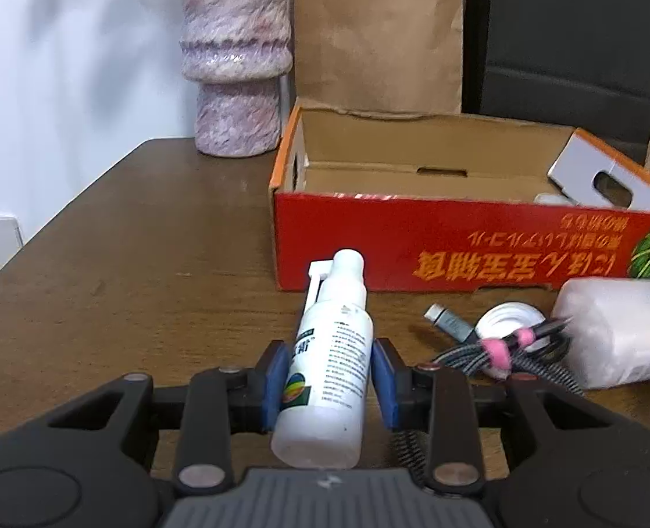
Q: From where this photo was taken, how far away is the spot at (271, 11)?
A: 41.6 cm.
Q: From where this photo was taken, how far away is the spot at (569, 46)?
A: 39.8 cm.
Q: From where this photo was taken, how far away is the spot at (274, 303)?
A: 27.3 cm.
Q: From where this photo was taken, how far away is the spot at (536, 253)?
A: 26.4 cm.
